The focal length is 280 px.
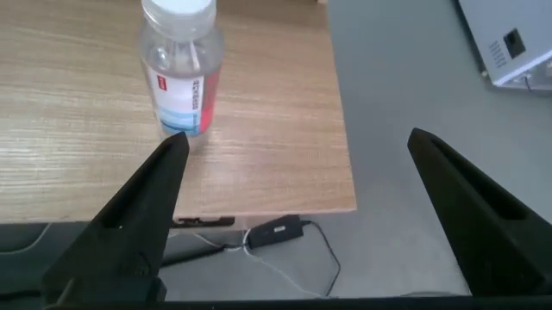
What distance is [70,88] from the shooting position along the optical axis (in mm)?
308

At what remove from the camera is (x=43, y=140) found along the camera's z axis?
0.939 feet

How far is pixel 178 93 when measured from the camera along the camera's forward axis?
20.8cm

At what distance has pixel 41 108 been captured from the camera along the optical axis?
0.965 feet

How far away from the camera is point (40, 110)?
0.961 ft

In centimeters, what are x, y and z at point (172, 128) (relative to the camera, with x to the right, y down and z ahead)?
(-9.7, -2.4, 26.6)

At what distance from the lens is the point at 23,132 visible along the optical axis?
0.283 meters

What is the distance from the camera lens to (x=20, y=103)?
0.949ft

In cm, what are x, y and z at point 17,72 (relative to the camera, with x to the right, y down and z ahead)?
(-27.2, -8.6, 29.6)

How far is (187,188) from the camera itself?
31.1 cm

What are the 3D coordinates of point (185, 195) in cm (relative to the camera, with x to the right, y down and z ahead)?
(-9.7, 4.5, 30.7)

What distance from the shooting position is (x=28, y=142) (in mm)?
282

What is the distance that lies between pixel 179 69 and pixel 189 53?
1.2 centimetres
